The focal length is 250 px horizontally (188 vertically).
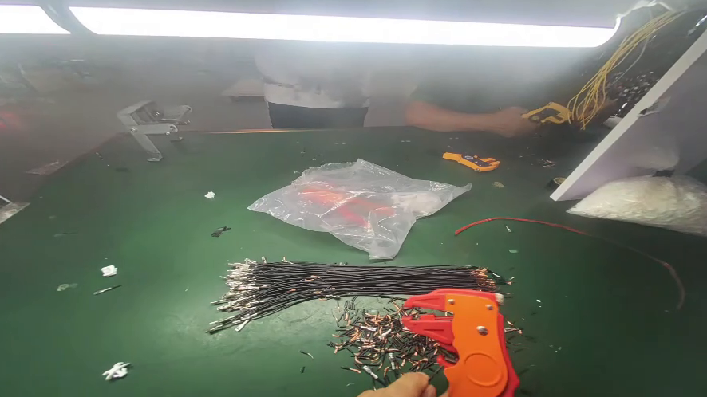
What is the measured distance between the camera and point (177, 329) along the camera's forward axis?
0.27m

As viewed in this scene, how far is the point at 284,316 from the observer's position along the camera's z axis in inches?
11.09

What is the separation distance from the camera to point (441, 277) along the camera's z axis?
309mm

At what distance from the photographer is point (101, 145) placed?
721 mm

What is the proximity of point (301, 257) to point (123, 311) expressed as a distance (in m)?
0.21

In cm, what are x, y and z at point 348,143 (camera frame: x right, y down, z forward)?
(-1.2, -19.9, 71.7)

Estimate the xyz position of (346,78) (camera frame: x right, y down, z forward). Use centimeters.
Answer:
(-1.9, -50.8, 84.9)

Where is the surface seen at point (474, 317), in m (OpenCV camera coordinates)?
(0.085, 0.112, 0.166)

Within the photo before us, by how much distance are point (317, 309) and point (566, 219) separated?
17.80 inches

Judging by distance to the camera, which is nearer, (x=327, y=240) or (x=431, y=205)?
(x=327, y=240)

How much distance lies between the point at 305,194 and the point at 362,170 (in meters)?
0.20

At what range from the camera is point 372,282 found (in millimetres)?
310

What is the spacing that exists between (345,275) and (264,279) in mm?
103

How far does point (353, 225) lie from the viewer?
14.61 inches

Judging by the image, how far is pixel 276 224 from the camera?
1.406ft

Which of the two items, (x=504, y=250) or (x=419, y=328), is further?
(x=504, y=250)

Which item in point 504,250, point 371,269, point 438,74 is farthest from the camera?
point 438,74

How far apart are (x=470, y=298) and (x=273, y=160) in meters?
0.57

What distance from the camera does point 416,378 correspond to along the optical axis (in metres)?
0.14

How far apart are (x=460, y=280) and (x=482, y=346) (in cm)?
15.9

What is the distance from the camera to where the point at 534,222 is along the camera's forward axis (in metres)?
0.41

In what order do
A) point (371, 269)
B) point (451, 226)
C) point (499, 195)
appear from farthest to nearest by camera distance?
point (499, 195) > point (451, 226) > point (371, 269)

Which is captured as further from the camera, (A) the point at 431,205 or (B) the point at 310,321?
(A) the point at 431,205
